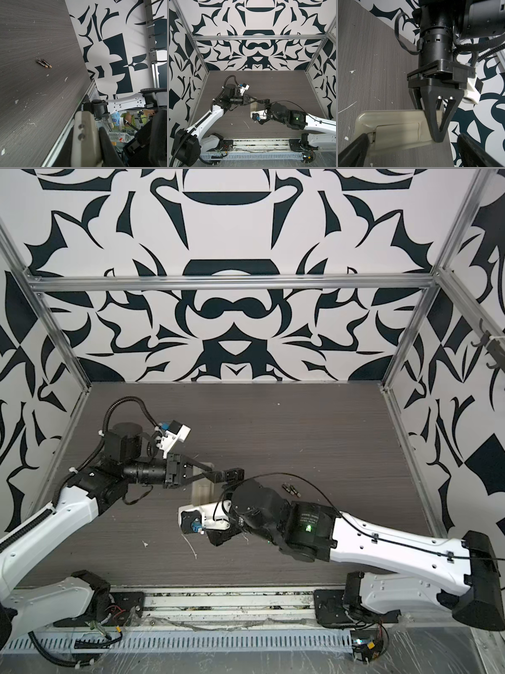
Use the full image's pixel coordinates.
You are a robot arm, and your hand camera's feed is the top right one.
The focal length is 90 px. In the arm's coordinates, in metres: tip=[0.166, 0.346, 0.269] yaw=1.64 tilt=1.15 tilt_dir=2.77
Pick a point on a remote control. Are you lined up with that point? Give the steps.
Remote control: pixel (396, 130)
Where the gripper would land, going straight down: (394, 138)
Gap right in the picture ≈ 0.000 m
Gap up in the picture ≈ 0.008 m
Picture right, in the arm's axes = (cos(yaw), sin(yaw)) = (cos(1.64), sin(1.64)) = (-0.069, 0.998)
Picture up, in the arm's axes = (-sin(yaw), cos(yaw)) = (-0.998, -0.069)
Move = gap right · picture right + gap up · picture up = 0.000 · (-0.069, 0.998) + 0.008 · (-0.998, -0.069) = (-0.008, -0.001) m
New position = tip + move = (0.166, 0.346) + (-0.008, -0.001) = (0.158, 0.345) m
Length of the move = √((-0.008)² + (-0.001)²) = 0.008 m
Lined up (within 0.02 m)? 0.008 < 0.02, so yes
